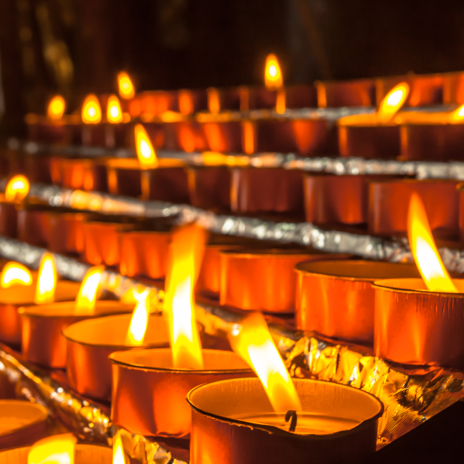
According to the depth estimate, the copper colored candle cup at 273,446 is 0.260 meters from the camera.
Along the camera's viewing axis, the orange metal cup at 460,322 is 0.283 meters out.
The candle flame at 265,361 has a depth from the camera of 0.268 meters.
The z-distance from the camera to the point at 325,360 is 0.330 meters.
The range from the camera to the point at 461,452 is 0.253 meters.
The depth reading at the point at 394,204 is 0.380 meters.
